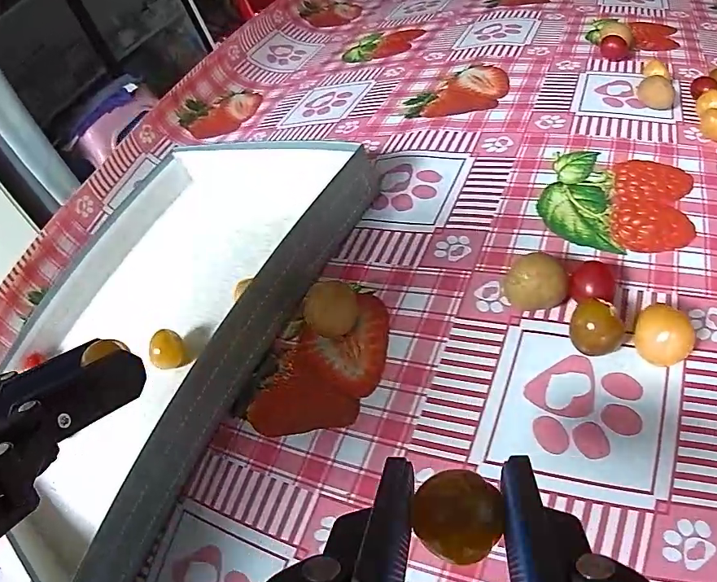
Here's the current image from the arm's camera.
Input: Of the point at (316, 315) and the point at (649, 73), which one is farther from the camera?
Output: For the point at (649, 73) versus the point at (316, 315), the deeper object is the point at (649, 73).
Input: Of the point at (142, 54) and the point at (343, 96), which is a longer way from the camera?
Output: From the camera's viewpoint, the farther of the point at (142, 54) and the point at (343, 96) is the point at (142, 54).
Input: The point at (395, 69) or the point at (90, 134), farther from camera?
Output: Comparing the point at (90, 134) and the point at (395, 69), the more distant object is the point at (90, 134).
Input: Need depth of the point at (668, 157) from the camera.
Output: The point at (668, 157) lies at roughly 244 millimetres from the camera.
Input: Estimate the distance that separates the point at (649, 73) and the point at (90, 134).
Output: The actual distance between the point at (649, 73) and the point at (90, 134) is close to 1430 millimetres.
